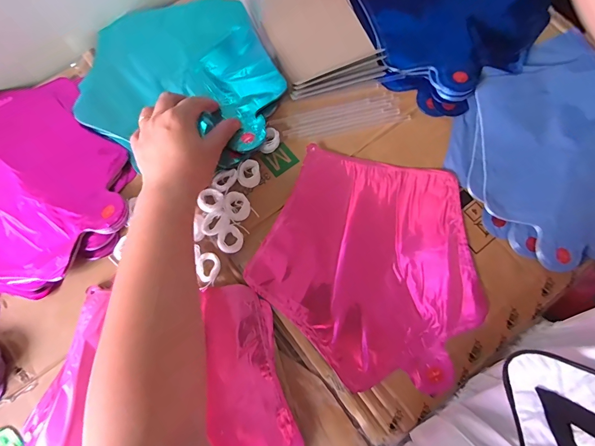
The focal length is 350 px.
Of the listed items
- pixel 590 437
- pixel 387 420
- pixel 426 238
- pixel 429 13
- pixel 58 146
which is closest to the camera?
pixel 590 437

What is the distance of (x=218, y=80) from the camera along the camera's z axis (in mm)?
422

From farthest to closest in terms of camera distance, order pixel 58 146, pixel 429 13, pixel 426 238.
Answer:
pixel 429 13 > pixel 58 146 > pixel 426 238

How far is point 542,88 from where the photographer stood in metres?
0.41

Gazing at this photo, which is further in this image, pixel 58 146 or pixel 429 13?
pixel 429 13

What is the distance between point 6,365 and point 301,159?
365 mm

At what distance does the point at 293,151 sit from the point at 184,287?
20.1 centimetres

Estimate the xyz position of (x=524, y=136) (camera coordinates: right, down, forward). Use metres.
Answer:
(0.262, -0.100, 0.401)

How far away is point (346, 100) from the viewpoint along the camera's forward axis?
41.4 cm

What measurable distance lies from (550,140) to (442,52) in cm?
16.2

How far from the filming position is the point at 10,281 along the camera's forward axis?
0.36m

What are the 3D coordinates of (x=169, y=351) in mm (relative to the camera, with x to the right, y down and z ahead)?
(-87, 88, 237)

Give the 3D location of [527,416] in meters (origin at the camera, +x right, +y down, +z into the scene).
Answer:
(0.143, 0.121, 0.216)

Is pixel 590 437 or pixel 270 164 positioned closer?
pixel 590 437

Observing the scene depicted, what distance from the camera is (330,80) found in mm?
424

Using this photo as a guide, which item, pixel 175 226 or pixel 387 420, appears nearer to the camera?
pixel 175 226

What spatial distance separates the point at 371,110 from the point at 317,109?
0.06m

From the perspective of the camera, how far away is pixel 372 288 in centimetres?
36.1

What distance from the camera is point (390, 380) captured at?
0.34 metres

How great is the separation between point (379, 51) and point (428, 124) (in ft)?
0.37

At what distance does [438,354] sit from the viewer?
345mm

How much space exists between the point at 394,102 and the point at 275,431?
1.224ft

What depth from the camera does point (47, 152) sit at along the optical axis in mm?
399
